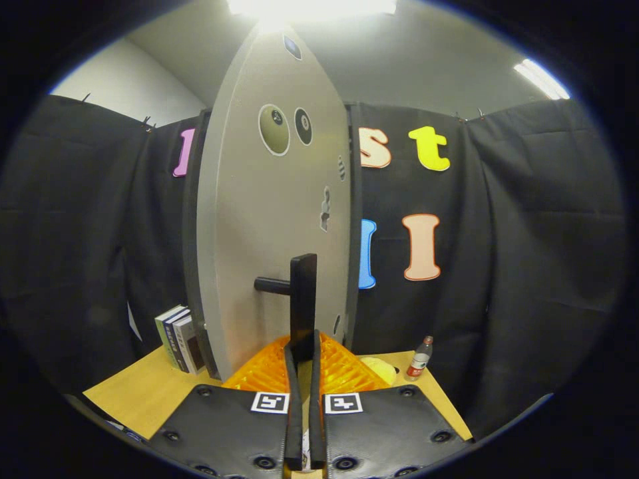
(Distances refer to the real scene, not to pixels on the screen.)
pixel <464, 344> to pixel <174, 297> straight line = 90.7 cm
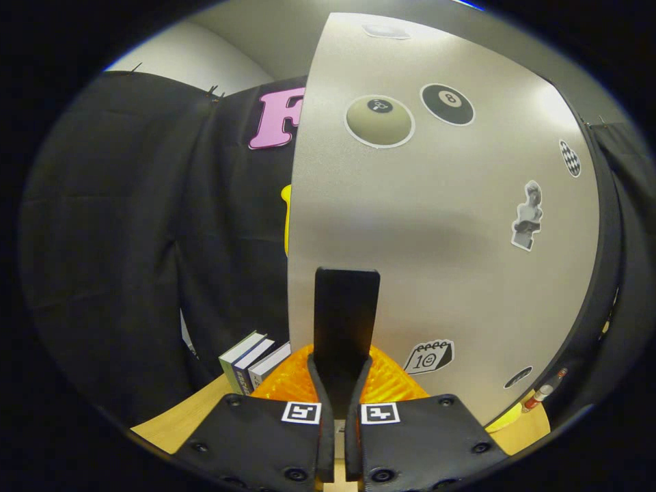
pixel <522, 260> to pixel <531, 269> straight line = 1.9 cm
